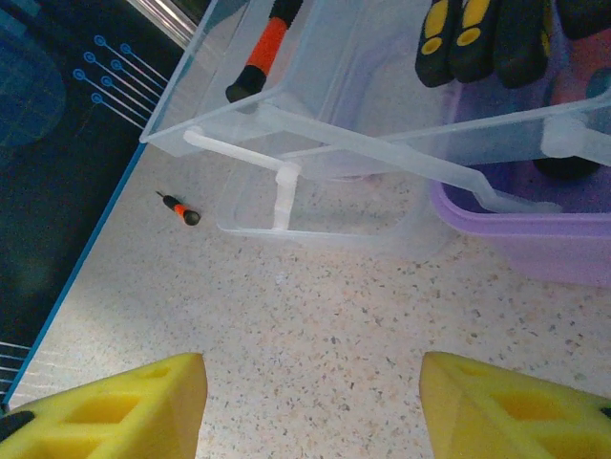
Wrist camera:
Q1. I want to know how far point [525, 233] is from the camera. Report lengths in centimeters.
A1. 11.3

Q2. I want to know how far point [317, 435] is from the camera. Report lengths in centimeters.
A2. 20.6

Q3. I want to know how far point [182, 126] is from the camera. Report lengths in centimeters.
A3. 17.1

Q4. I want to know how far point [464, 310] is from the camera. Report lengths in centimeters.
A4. 18.4

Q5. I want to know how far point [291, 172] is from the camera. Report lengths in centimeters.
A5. 16.6

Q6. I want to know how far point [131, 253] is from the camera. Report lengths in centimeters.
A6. 48.5

